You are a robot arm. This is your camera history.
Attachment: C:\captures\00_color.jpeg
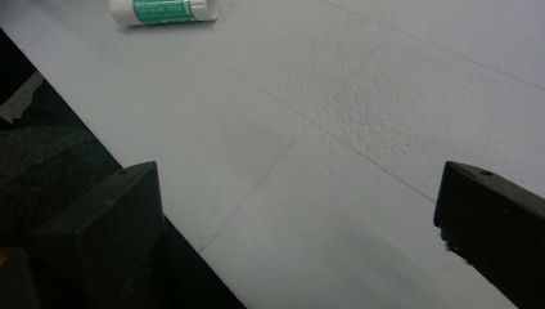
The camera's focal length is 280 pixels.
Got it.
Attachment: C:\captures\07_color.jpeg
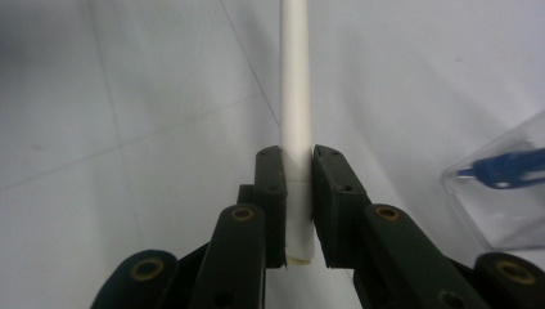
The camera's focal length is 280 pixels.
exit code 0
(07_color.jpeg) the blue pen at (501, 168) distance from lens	5 in.
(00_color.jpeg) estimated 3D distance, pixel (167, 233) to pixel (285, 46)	6 in.
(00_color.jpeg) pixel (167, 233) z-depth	7 in.
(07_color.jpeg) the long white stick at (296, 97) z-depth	4 in.
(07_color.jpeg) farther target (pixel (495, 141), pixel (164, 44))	Pixel (164, 44).
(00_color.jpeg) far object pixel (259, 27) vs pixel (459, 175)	Pixel (259, 27).
